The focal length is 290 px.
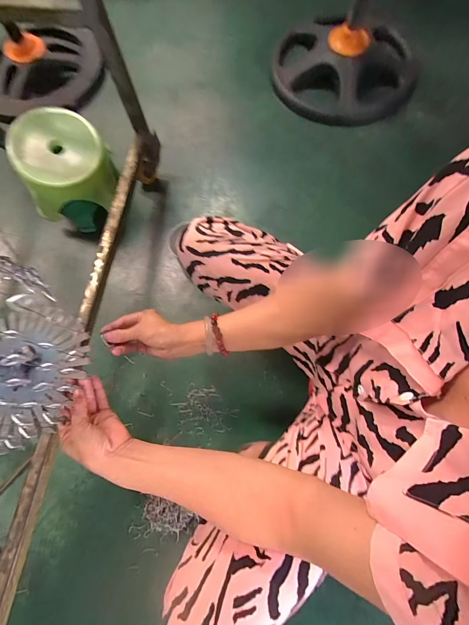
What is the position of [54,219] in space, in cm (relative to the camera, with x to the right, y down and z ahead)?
(-51.8, -26.9, 82.6)

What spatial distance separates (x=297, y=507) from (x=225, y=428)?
1.436 ft

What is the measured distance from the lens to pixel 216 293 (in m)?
0.573

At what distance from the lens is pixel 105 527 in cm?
66.6

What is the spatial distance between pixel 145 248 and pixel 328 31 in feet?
3.295

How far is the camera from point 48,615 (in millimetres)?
634

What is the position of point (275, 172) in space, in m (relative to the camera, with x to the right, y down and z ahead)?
(0.145, -0.495, 1.011)

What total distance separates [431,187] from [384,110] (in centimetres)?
104.4

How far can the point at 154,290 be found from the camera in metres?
0.812

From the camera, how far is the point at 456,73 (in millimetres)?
1018

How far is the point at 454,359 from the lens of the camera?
22.9cm

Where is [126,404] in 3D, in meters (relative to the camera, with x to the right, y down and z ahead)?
(-0.273, 0.232, 0.723)

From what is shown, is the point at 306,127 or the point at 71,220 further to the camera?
the point at 306,127

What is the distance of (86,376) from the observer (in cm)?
41.0

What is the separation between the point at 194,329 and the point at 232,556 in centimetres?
28.7

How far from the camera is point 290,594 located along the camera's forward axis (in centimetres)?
32.5

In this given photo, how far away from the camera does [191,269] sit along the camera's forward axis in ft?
1.855

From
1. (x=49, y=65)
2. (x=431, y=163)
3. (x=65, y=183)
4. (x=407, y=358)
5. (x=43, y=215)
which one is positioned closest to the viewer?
(x=407, y=358)

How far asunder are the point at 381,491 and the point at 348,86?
1.243 m

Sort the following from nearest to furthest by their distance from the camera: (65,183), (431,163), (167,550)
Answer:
(167,550)
(65,183)
(431,163)

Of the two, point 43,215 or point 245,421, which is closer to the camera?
point 245,421

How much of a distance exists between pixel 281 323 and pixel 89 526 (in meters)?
0.678
